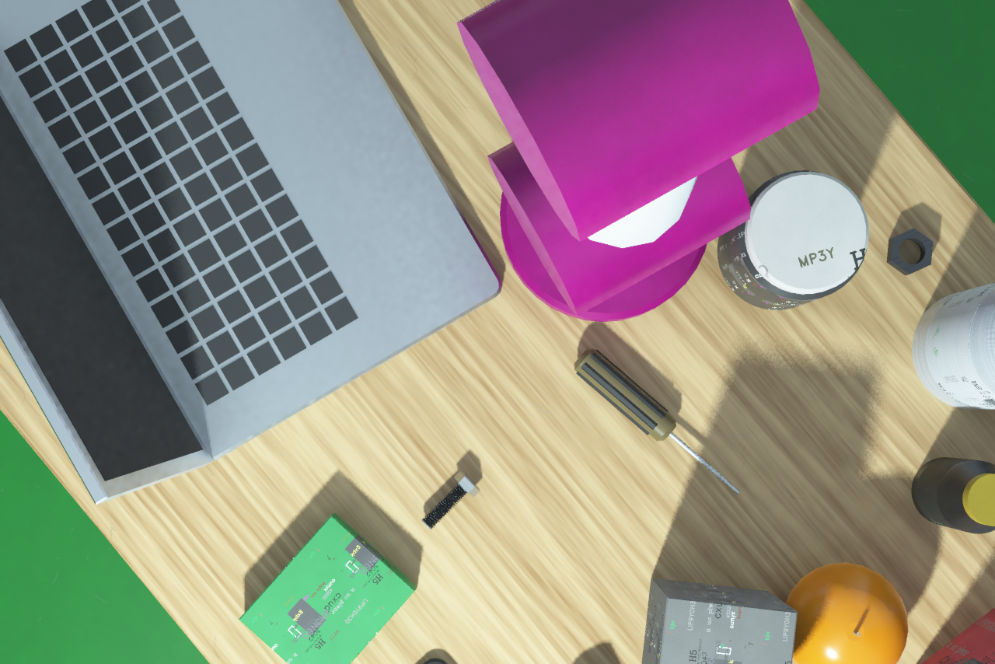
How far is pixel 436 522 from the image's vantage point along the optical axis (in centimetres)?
118.9

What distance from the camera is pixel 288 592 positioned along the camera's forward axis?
116.8 cm

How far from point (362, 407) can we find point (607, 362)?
0.16 metres

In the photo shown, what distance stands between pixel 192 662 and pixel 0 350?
35.69 inches

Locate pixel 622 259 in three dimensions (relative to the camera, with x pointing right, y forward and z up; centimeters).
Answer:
(6.7, 99.8, 3.9)

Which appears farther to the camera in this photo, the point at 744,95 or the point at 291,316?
the point at 291,316

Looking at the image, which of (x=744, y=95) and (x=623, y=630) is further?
(x=623, y=630)

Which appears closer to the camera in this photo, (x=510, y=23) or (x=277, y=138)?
(x=510, y=23)

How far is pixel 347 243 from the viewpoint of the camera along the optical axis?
119.2 cm

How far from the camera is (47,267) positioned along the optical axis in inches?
43.14

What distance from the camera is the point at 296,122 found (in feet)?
3.92

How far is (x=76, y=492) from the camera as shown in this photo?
47.18 inches

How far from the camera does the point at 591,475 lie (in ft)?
3.92

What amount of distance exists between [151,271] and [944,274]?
0.51 metres

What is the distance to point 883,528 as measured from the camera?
3.916 feet

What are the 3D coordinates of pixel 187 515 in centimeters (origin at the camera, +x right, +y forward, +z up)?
(-19.9, 119.7, -11.7)

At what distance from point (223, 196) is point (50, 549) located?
964 millimetres
